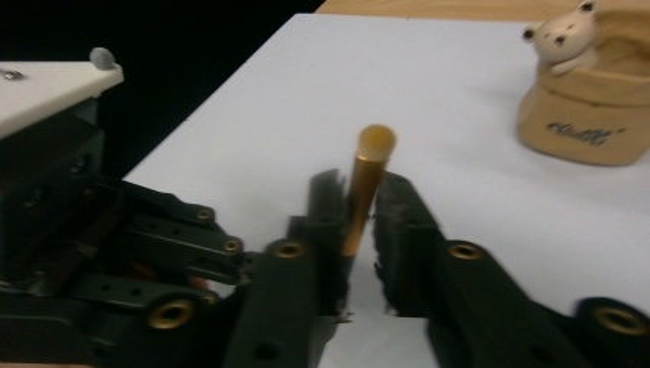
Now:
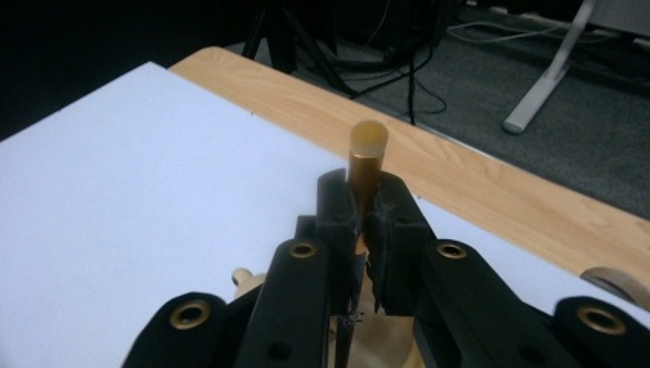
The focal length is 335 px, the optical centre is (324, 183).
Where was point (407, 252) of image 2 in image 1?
on the gripper
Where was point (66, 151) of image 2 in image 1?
[268, 81]
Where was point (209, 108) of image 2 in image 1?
[367, 25]
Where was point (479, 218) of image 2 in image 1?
out of view
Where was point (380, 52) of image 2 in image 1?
out of view
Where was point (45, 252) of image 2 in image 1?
[294, 136]
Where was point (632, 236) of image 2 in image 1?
out of view
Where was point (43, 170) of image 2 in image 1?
[259, 96]
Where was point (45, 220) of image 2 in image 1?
[281, 121]
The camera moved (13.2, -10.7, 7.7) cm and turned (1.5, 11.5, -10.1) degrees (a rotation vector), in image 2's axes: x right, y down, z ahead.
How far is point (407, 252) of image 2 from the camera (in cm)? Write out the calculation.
Match in image 1: it moves with the camera, so can't triangulate
Depth by eye ≈ 7.5 cm
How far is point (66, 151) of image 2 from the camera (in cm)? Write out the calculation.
Match in image 1: (268, 81)
Lens distortion: small
Corrected for the turn = (268, 81) rotated by (-1.5, -11.5, 10.1) degrees = (216, 71)
Shift in x = 216 - 66 = 150 px
Pixels from centre = 216 - 324 = -108 px
Depth = (focal length * move right - pixels from centre * move ahead) / shift = (335 * 13.2 - (-108) * 7.7) / 150 = (4422 - (-831.6)) / 150 = 5253.6 / 150 = 35.0 cm
